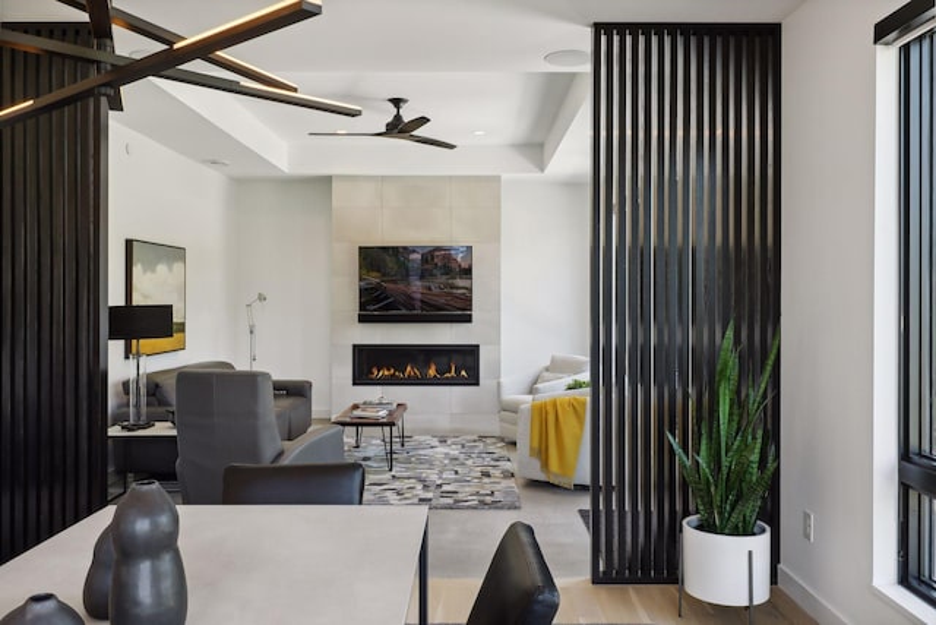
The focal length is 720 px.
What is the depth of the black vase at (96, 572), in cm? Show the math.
Opposite edges: (108, 525), (98, 619)
Actual size ≈ 16.5 cm
Apparent size = √((108 − 98)² + (619 − 525)²) = 95 px
Depth = focal length × actual size ÷ apparent size = 720 × 16.5 ÷ 95 = 125.1 cm
